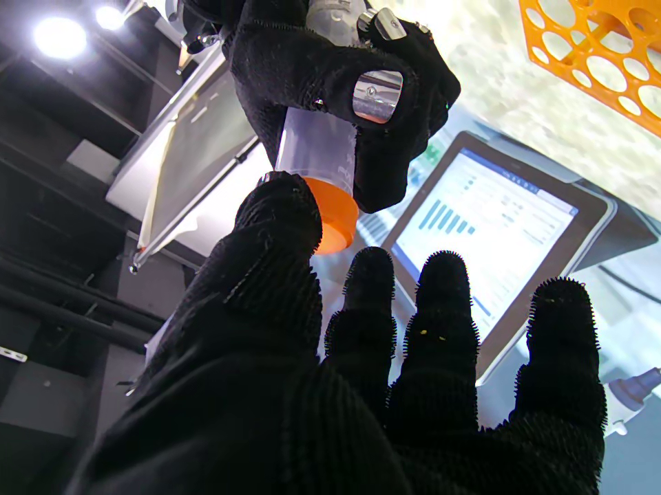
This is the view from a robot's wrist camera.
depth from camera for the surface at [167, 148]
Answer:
It's about 2.22 metres away.
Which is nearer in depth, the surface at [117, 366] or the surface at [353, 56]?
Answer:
The surface at [353, 56].
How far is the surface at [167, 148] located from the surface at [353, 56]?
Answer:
Estimated: 2.37 metres.
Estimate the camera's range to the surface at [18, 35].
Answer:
Approximately 3.49 metres.
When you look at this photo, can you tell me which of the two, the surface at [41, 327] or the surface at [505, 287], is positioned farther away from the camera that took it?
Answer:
That would be the surface at [41, 327].
